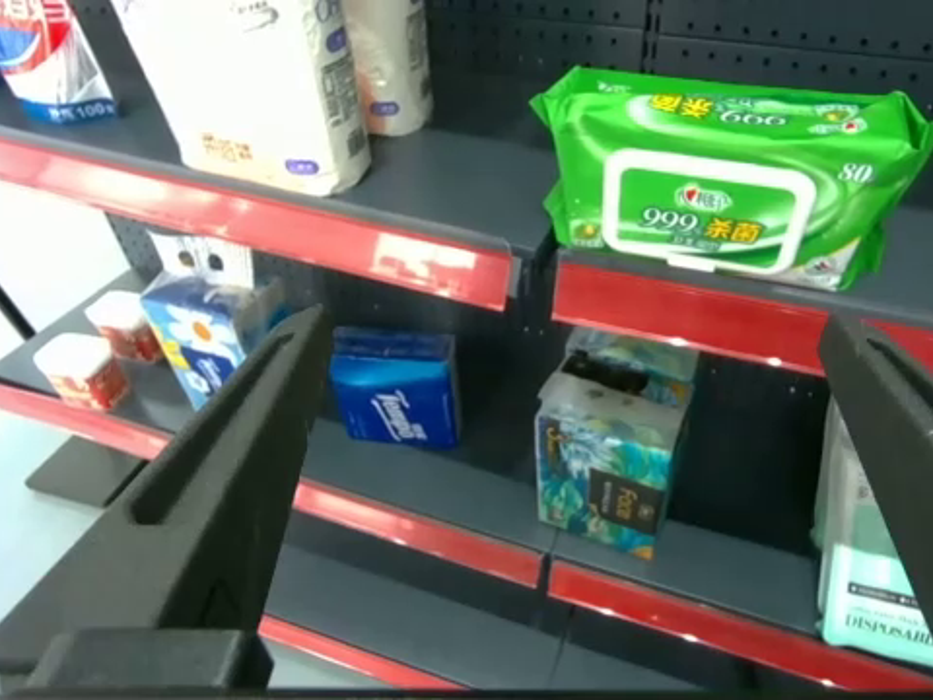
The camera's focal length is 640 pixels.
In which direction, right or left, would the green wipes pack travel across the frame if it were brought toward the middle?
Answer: left
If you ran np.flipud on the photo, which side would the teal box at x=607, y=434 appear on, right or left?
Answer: right
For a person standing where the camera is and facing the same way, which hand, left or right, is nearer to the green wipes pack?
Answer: right
